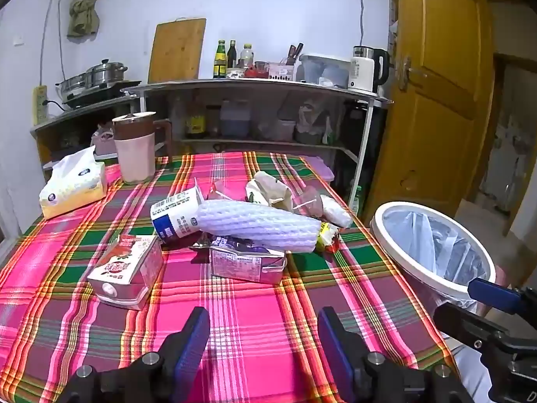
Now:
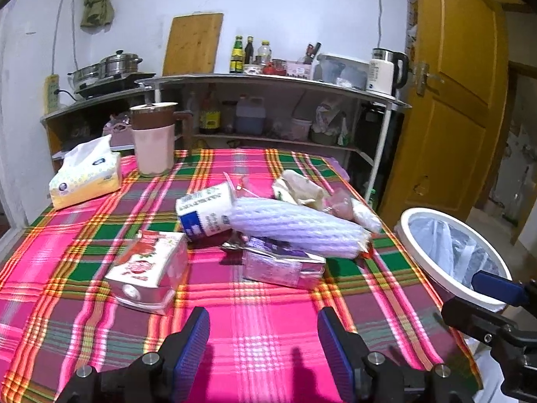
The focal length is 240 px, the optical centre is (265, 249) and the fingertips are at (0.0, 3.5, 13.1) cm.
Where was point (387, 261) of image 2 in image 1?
[357, 255]
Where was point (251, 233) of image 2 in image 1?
[215, 233]
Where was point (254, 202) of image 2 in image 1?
[217, 203]
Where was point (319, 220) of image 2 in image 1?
[277, 218]
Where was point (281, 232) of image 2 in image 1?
[242, 230]
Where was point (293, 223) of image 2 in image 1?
[252, 221]
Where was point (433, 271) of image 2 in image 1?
[407, 264]
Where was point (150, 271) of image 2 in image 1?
[125, 270]
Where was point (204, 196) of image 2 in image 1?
[175, 200]
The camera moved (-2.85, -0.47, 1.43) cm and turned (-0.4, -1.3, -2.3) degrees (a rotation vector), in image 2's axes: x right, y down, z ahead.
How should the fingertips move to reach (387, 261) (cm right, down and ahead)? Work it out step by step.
Match in image 1: (357, 255)
Lens distortion: too large to triangulate
Depth: about 26.2 cm
Right of the camera: about 14.7 cm
Down from the camera: about 1.5 cm
From the fingertips = (right, down, depth) - fingertips = (14.7, 1.5, 26.2) - (0.0, 3.5, 13.1) = (14.7, -2.0, 13.1) cm
Between the fingers? no
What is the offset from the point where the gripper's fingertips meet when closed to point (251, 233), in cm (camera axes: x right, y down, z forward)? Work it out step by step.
Match in image 1: (215, 233)
Lens distortion: small
Without the rotation = (215, 233) rotated by (0.4, 1.3, 2.3) degrees = (221, 230)
Shift in x = 221 - 251 = -30 px
Pixels from centre = 221 - 265 = -44 px
Depth = (focal length * move right - pixels from centre * move ahead) / shift = (240 * (-2.85) - (-44) * 1.43) / (-30) = (-684 - (-62.92)) / (-30) = -621.08 / (-30) = 20.7 cm
Right of the camera = (x - centre x) * depth / focal length = (251 - 265) * 20.7 / 240 = -1.2 cm
Down from the camera = (y - centre y) * depth / focal length = (233 - 249) * 20.7 / 240 = -1.4 cm
From the fingertips = (right, down, depth) - fingertips = (-1.2, -1.4, 20.7) - (0.0, 3.5, 13.1) = (-1.2, -4.9, 7.6) cm
Between the fingers? no
